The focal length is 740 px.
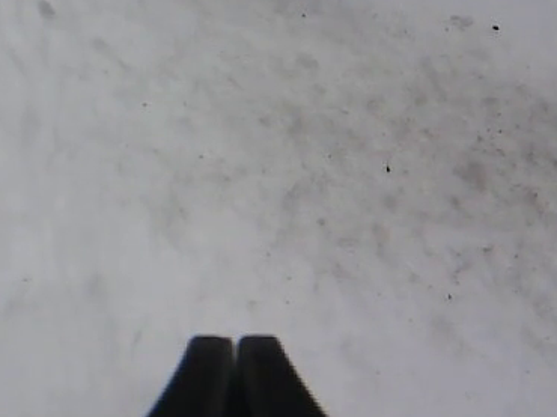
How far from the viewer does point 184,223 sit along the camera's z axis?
0.867 feet

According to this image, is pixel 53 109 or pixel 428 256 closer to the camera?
pixel 53 109

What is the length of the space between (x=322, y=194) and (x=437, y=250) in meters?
0.055

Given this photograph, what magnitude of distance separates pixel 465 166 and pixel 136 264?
0.632ft

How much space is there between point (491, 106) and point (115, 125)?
0.756 feet

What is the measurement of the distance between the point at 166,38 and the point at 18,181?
0.112m

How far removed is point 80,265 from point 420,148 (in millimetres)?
190

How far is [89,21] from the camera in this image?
306mm

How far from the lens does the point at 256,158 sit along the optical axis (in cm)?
30.3

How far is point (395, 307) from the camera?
11.40 inches

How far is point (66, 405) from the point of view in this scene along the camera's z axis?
8.08 inches

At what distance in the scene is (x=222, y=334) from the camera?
0.244 metres

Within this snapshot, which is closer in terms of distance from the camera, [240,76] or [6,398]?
[6,398]

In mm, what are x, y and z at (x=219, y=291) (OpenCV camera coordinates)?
(-20, 28, 254)

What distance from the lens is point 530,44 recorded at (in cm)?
49.2

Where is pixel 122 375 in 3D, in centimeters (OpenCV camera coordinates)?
(-4.6, 4.9, 21.8)

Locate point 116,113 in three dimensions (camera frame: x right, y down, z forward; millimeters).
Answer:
(-62, -37, 282)

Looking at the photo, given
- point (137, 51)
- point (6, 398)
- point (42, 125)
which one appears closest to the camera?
point (6, 398)

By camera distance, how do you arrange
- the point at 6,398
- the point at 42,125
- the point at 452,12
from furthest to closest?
1. the point at 452,12
2. the point at 42,125
3. the point at 6,398

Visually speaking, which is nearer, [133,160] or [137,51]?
[133,160]

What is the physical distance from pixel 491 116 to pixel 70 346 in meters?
0.280

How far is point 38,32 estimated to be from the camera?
11.33 inches

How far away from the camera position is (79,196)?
249mm
